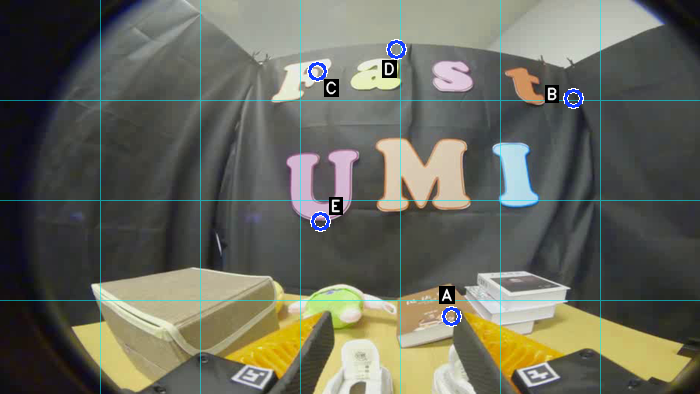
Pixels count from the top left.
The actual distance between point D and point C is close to 0.442 metres.
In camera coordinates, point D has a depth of 1.096 metres.
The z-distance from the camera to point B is 0.804 metres.
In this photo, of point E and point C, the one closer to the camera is point E.
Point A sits 0.415 metres from the camera.
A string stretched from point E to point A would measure 0.678 metres.
